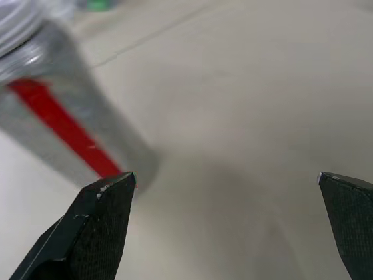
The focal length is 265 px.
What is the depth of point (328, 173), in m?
0.10
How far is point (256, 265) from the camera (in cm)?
11.2
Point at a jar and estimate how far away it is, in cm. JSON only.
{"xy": [56, 114], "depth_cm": 10.3}
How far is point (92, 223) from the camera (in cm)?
6.4
